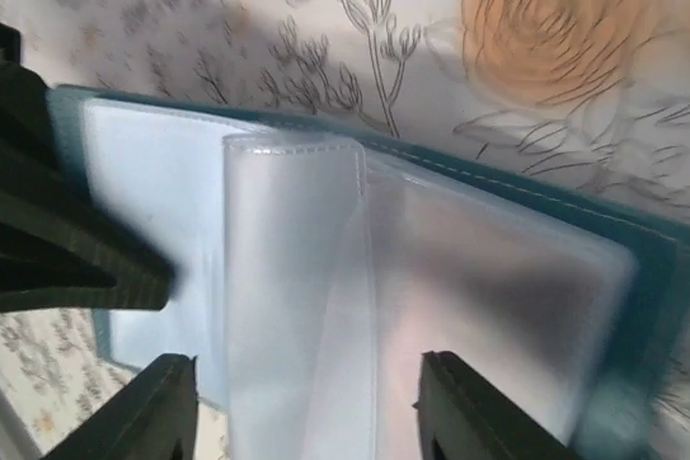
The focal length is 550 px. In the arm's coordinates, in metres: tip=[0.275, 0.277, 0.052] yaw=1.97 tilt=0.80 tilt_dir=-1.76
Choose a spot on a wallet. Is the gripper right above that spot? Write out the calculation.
Wallet: pixel (370, 252)
Going straight down, the gripper lands at: (419, 335)
Error right in the image ≈ -0.011 m
Error up in the image ≈ 0.018 m
Image right, in the arm's axes = (cos(yaw), sin(yaw)) = (cos(1.97), sin(1.97)) = (-0.389, 0.921)
Image up, in the arm's axes = (-sin(yaw), cos(yaw)) = (-0.921, -0.389)
Move = error right × image right + error up × image up = -0.011 × (-0.389, 0.921) + 0.018 × (-0.921, -0.389) = (-0.012, -0.017) m
Goal = tip + move = (0.275, 0.277) + (-0.012, -0.017) = (0.263, 0.260) m
Distance to move = √((-0.012)² + (-0.017)²) = 0.021 m
Lined up (within 0.02 m)? 0.021 ≥ 0.02, so no
